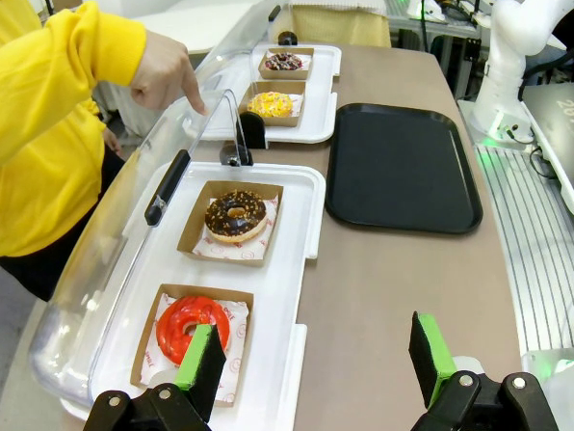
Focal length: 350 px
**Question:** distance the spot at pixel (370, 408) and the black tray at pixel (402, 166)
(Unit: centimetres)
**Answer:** ~42 centimetres

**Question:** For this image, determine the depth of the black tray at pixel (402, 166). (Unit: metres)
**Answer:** Estimated at 0.61 metres.

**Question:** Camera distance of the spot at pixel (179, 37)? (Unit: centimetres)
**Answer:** 116 centimetres or so.

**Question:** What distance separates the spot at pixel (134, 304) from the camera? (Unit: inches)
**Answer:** It's 18 inches away.

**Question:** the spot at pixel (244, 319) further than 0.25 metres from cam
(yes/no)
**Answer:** Yes

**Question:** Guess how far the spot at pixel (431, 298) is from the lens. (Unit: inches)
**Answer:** Depth: 17 inches.

